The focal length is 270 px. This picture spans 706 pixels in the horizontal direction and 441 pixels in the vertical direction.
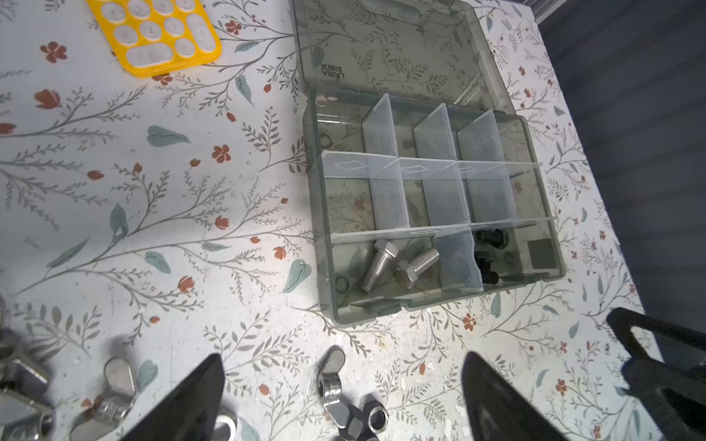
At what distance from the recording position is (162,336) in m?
0.202

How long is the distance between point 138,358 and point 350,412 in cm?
17.0

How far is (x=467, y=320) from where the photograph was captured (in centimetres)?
32.4

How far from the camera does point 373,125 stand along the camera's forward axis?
0.942ft

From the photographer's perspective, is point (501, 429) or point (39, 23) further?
point (39, 23)

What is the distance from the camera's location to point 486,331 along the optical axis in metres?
0.333

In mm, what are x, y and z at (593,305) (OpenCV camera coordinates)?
(359, 119, 426)

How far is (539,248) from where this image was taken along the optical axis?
0.360 m

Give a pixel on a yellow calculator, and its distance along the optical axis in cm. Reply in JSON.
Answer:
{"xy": [151, 21], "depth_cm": 22.7}

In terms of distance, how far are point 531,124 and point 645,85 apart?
0.196 meters

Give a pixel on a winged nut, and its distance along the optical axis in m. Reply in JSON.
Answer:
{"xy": [334, 390], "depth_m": 0.230}

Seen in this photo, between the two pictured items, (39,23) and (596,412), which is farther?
(596,412)

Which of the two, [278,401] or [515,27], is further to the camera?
[515,27]

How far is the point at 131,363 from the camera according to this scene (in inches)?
7.54

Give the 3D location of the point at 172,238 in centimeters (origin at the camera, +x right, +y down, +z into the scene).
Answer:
(-14.7, 1.3, 21.6)

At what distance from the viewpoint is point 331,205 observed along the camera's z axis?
0.920 ft

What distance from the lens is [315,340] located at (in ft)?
0.815

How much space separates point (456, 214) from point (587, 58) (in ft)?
1.608

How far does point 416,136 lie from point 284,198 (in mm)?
181
